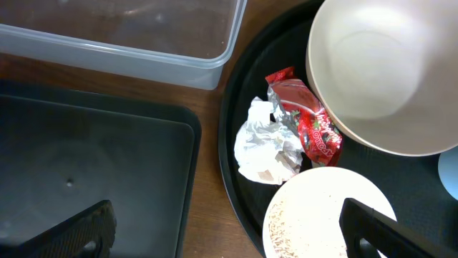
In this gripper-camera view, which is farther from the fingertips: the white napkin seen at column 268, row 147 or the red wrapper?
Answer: The red wrapper
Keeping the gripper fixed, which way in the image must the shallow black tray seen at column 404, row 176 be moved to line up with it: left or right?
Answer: Left
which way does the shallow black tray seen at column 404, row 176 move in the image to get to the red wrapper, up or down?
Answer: Up
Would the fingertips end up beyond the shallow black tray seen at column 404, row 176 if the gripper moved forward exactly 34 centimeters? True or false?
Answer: True
